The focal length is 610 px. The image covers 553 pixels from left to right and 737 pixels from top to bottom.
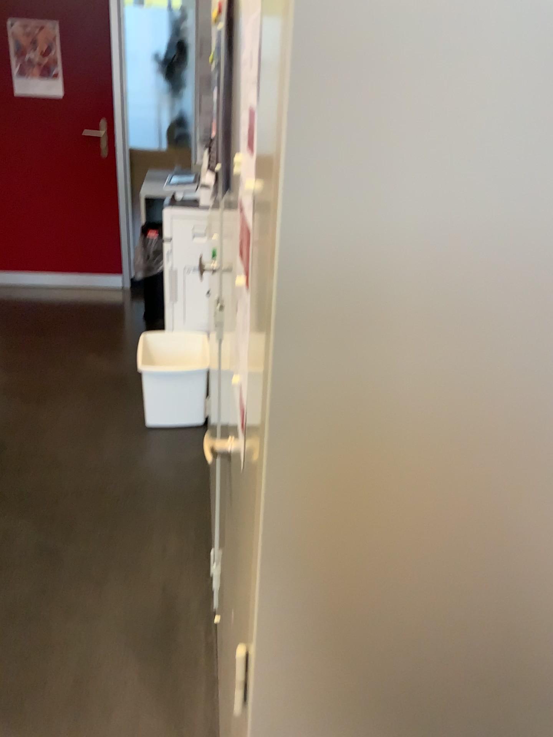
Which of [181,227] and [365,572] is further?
[181,227]

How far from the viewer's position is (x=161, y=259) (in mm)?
3836

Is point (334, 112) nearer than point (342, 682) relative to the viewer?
Yes

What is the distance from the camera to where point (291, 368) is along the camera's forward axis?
424 mm

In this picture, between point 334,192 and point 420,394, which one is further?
point 420,394

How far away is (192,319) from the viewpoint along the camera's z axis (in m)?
3.11

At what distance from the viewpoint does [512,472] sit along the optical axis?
1.57 feet

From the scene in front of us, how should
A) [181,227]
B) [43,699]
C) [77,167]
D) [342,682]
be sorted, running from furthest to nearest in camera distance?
[77,167], [181,227], [43,699], [342,682]

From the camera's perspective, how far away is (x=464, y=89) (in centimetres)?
35

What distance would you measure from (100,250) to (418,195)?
428cm

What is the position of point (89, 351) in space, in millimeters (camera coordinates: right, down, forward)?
(-1032, -51, 3391)

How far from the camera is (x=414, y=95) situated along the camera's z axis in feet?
1.16

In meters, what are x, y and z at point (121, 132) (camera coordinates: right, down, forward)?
(-1.03, -1.52, 4.09)

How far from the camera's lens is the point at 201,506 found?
2.25 metres

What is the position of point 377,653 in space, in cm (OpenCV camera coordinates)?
(10, 27, 57)

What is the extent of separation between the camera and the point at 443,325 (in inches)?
16.5

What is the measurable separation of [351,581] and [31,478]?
212 cm

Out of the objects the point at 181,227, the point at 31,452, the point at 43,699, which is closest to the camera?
the point at 43,699

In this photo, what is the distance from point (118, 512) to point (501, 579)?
188 centimetres

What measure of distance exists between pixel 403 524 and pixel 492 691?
0.28 m

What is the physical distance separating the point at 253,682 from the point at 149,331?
3152mm

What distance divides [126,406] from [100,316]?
45.2 inches

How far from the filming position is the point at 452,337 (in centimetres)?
42
